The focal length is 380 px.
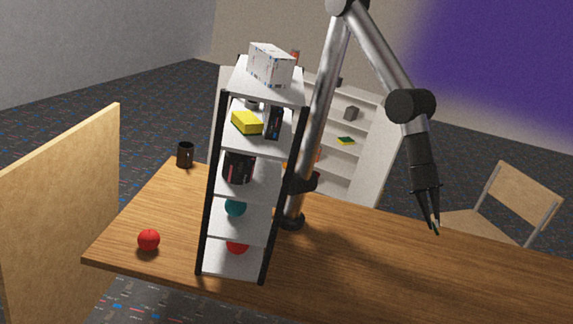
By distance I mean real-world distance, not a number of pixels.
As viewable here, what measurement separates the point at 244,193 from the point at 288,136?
7.67 inches

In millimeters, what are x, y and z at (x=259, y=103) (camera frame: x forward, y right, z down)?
(1164, -83, -177)

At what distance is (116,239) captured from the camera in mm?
1167

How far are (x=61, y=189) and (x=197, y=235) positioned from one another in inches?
20.36

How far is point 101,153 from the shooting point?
1540 mm

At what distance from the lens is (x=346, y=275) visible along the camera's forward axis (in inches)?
49.22

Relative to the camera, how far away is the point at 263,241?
1.07 meters

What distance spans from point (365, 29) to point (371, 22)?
0.085 feet

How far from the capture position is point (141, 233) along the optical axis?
1.13 metres

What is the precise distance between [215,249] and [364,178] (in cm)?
153.9

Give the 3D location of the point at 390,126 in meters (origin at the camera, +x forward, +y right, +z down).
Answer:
(2.283, 0.620, -0.211)

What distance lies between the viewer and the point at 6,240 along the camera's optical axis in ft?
3.68

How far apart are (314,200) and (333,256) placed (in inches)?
12.86

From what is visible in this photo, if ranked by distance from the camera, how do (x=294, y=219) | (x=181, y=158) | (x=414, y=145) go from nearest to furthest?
(x=414, y=145), (x=294, y=219), (x=181, y=158)

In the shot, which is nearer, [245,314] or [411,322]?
[411,322]

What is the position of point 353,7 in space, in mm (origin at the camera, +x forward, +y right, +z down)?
(1024, 177, -413)

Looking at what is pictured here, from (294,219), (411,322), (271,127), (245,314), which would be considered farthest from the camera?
(245,314)

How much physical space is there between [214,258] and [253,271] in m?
0.12

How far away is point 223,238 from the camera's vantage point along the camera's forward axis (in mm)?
1058

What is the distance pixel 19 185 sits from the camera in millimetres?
1120

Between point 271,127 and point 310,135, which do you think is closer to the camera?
point 271,127

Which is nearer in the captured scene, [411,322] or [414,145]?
[414,145]

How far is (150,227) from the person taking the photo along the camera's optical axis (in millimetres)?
1242
